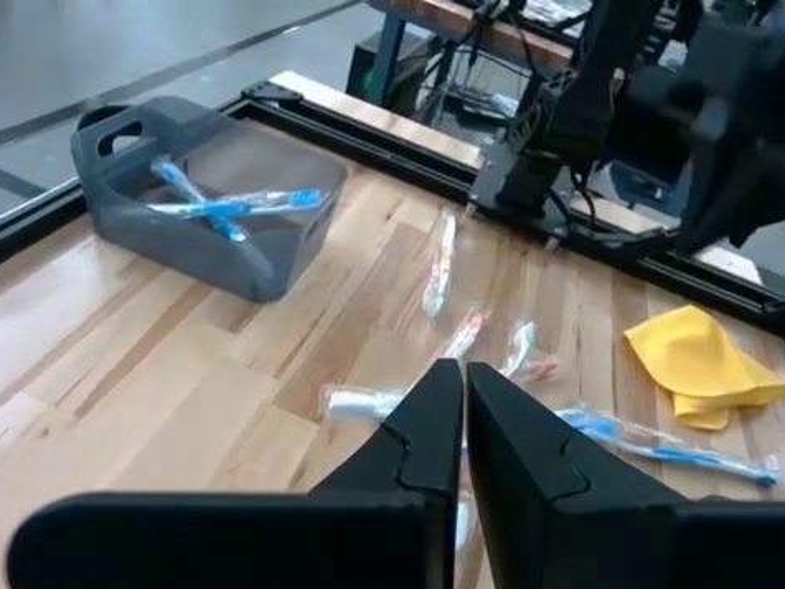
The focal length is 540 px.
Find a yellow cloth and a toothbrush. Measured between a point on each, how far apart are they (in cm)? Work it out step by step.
Yellow cloth: at (714, 378), depth: about 50.7 cm
Toothbrush: at (721, 462), depth: about 45.2 cm
Gap in the image plane: about 6.9 cm
Depth gap = 50.7 - 45.2 = 5.5 cm
Total distance = sqrt(gap in the image plane^2 + depth gap^2) = sqrt(6.9^2 + 5.5^2) = 8.8 cm
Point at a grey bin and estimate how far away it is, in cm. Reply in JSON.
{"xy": [238, 159], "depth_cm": 52.9}
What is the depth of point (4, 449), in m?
0.304
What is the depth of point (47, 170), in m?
1.827
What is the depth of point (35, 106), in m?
2.096
